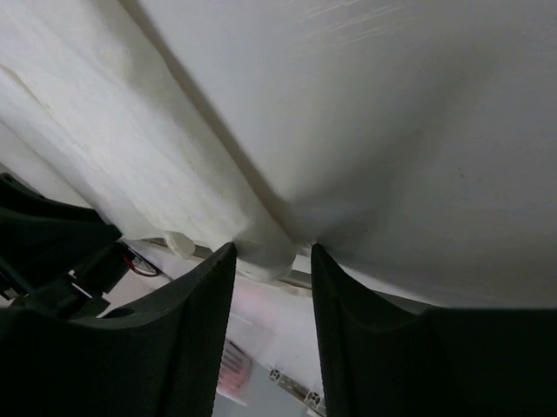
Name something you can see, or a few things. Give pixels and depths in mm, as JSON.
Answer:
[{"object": "cloth", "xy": [131, 148], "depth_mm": 168}]

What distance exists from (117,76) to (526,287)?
0.147m

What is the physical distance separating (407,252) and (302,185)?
0.042 meters

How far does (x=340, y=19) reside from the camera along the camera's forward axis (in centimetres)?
6.4

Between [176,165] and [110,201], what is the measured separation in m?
0.159

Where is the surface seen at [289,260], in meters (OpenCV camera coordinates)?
(0.001, 0.025, 0.158)

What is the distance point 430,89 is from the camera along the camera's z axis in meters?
0.065

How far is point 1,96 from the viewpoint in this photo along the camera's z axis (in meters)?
0.237

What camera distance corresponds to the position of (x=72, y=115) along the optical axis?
0.599 feet

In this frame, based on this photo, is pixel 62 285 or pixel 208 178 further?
pixel 62 285

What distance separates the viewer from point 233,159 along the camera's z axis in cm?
12.9

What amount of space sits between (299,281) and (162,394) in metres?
0.126

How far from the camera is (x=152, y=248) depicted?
1.222ft

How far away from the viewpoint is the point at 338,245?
137 millimetres

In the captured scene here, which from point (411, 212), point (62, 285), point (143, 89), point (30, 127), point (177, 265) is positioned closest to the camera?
point (411, 212)

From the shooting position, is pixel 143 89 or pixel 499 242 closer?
pixel 499 242

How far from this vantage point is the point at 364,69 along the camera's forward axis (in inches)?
2.72

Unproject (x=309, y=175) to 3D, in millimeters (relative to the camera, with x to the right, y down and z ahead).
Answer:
(7, -10, 109)
